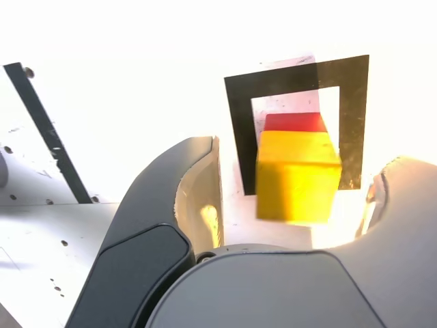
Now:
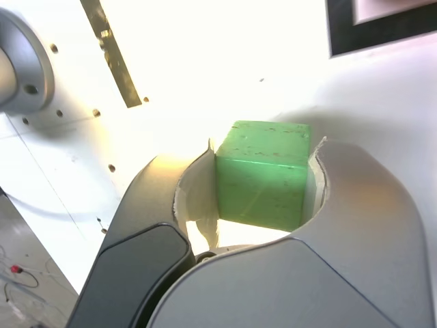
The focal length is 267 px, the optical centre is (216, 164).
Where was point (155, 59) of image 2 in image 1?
[102, 173]
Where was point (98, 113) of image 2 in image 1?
[51, 202]
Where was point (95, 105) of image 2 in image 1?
[48, 196]
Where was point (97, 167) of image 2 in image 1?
[51, 241]
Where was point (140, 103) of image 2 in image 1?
[90, 202]
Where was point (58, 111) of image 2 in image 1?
[12, 196]
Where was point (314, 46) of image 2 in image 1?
[232, 186]
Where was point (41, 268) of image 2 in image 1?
out of view
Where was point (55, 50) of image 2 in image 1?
[9, 151]
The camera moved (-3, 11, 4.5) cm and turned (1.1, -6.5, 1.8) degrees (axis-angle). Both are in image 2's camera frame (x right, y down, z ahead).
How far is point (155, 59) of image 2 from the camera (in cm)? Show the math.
Same point in image 1: (102, 173)
Lens distortion: small
Without the rotation = (102, 173) rotated by (-1.1, 6.5, -1.8) degrees = (137, 181)
Parallax in y = 181 - 59 = 122 px
Pixels from centre = 181 - 164 = 17 px
Depth = (focal length * move down - pixels from centre * move ahead) / parallax = (267 * 11 - 17 * 4.5) / 122 = (2937 - 76.5) / 122 = 2860.5 / 122 = 23.4 cm
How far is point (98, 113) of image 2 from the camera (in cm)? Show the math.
Same point in image 1: (51, 202)
Lens distortion: small
Without the rotation = (51, 202) rotated by (-1.1, 6.5, -1.8) degrees = (91, 209)
Parallax in y = 209 - 113 = 96 px
Pixels from centre = 209 - 164 = 45 px
Depth = (focal length * move down - pixels from centre * move ahead) / parallax = (267 * 11 - 45 * 4.5) / 96 = (2937 - 202.5) / 96 = 2734.5 / 96 = 28.5 cm
